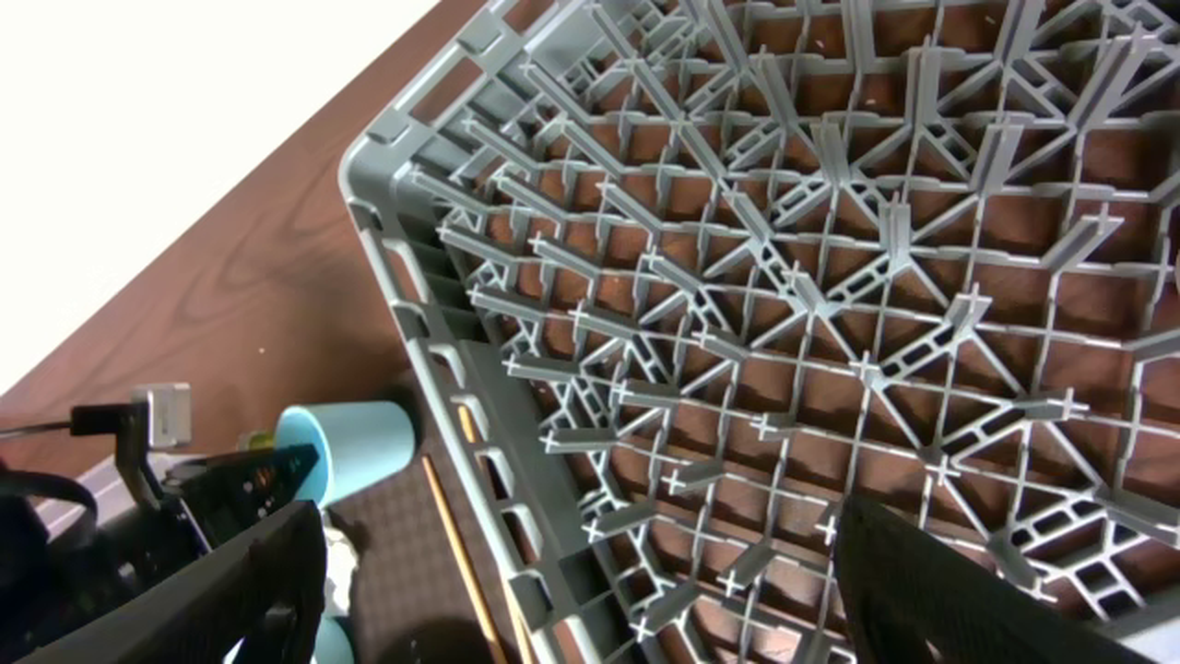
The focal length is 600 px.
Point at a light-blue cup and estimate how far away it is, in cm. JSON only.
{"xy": [358, 434], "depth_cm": 44.3}
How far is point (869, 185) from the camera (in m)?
0.346
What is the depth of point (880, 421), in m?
0.331
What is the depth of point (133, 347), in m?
0.730
